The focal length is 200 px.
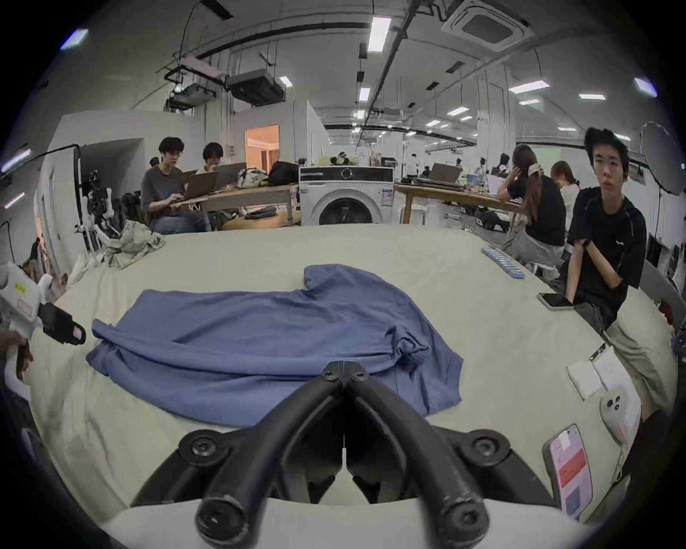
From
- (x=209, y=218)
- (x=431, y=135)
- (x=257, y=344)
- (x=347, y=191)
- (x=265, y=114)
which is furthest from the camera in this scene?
(x=431, y=135)

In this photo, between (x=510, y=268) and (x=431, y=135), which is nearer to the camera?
(x=510, y=268)

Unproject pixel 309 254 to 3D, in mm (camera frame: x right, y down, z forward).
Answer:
(-97, -61, 593)

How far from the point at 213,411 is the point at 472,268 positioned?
0.66 meters

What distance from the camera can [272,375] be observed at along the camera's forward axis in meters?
0.23

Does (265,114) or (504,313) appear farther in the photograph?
(265,114)

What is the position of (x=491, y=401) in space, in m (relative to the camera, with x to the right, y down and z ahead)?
(0.193, 0.165, 0.183)

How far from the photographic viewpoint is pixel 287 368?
240 mm

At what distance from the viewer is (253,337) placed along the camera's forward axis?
28.9 cm

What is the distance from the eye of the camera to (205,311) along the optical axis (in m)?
0.33

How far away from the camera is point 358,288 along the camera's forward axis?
38.4cm

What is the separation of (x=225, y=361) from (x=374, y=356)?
0.691ft

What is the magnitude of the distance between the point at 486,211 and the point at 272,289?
402.8 centimetres

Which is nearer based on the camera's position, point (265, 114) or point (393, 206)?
point (393, 206)

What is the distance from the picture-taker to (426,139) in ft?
19.92

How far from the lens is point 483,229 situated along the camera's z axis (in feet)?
10.10

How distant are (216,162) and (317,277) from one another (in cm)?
189.5

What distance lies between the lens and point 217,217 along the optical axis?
154.3 centimetres

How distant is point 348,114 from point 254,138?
3570 millimetres

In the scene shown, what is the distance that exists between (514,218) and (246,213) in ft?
9.31

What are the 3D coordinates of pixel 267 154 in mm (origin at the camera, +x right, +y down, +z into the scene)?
(-2335, -3706, 5310)

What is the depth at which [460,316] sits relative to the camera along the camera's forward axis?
1.103ft

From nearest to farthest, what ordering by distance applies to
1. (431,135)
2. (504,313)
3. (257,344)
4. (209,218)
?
(257,344)
(504,313)
(209,218)
(431,135)
